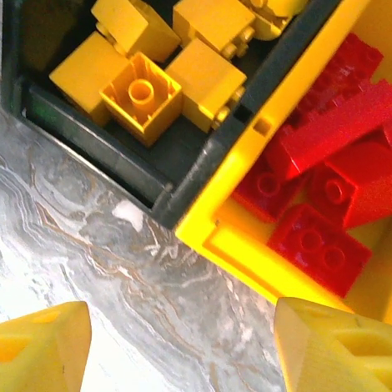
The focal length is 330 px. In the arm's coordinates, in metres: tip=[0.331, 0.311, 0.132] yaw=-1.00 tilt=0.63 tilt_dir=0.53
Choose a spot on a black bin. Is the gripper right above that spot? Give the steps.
Black bin: at (91, 129)
Where the gripper would land: (177, 282)
Offset right in the picture ≈ -0.043 m
Offset up in the picture ≈ 0.081 m
Picture right, in the arm's axes = (cos(yaw), sin(yaw)) = (cos(-1.00), sin(-1.00)) = (0.540, -0.841)
Picture up, in the arm's axes = (-sin(yaw), cos(yaw)) = (0.841, 0.540)
Move = offset right × picture right + offset up × picture up = -0.043 × (0.540, -0.841) + 0.081 × (0.841, 0.540) = (0.045, 0.080) m
Goal = tip + move = (0.331, 0.311) + (0.045, 0.080) = (0.376, 0.391) m
Distance to move = √(0.045² + 0.080²) = 0.092 m
Lined up (within 0.02 m)? 0.092 ≥ 0.02, so no
